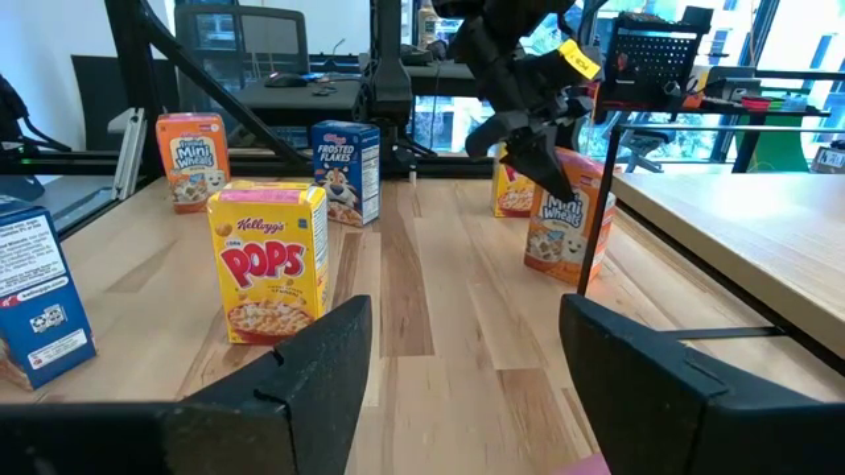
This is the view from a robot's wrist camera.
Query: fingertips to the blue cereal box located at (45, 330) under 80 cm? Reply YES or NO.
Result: YES
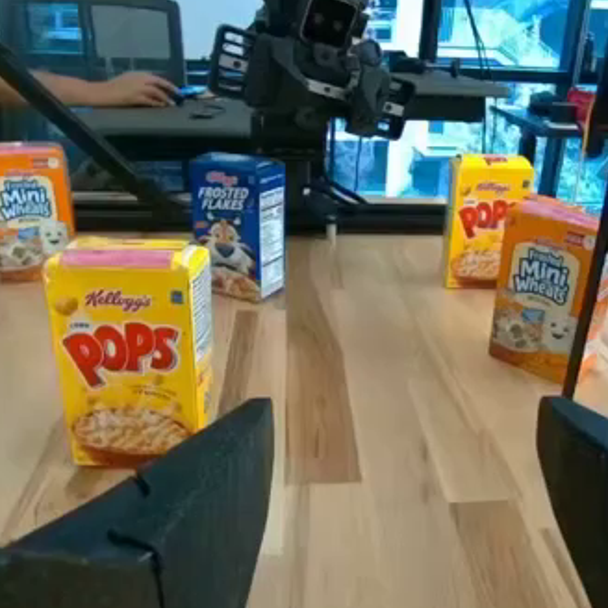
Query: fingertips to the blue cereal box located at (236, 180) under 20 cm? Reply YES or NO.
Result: NO
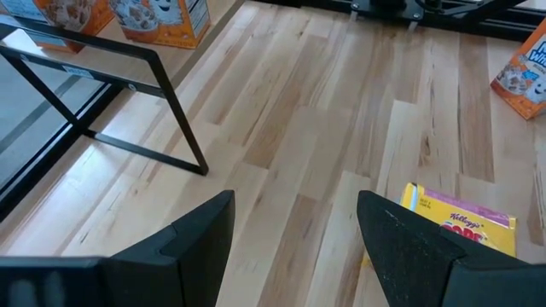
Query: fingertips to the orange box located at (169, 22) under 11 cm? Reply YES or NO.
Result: NO
